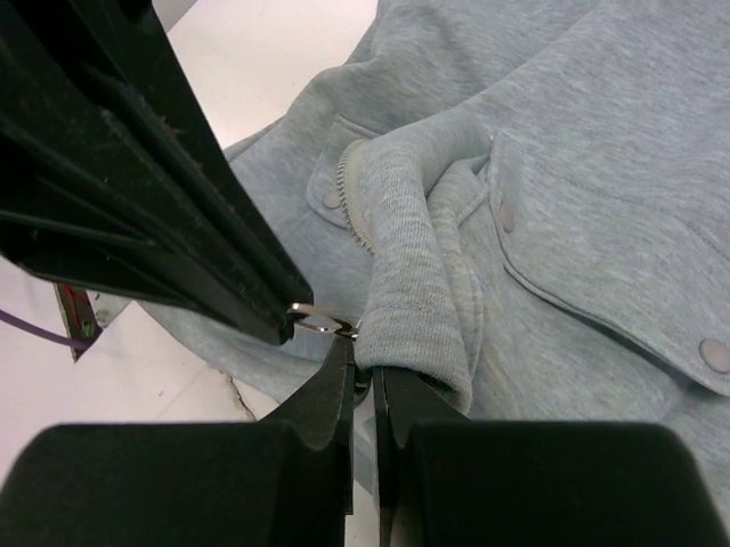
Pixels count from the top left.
Of pixel [39, 236] and pixel [257, 193], the more distant from the viewpoint is pixel [257, 193].
Of pixel [512, 351] and pixel [650, 40], the more distant from the viewpoint is pixel [650, 40].
Of pixel [202, 275] and pixel [496, 17], the more distant from the viewpoint is pixel [496, 17].
Straight-line distance, pixel [650, 40] to pixel [496, 17]: 10.0 centimeters.
Pixel [266, 133] is at a depth of 36.6 centimeters.
